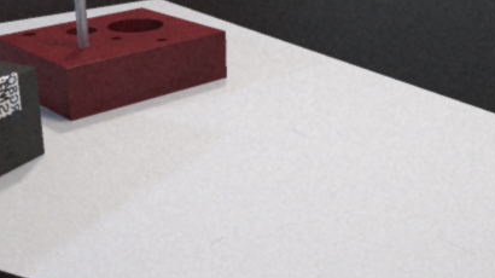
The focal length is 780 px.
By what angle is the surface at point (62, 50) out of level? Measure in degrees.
0
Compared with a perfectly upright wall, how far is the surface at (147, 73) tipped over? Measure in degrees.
0
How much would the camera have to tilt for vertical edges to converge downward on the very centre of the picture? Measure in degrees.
67
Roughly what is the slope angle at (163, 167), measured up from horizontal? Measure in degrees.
0
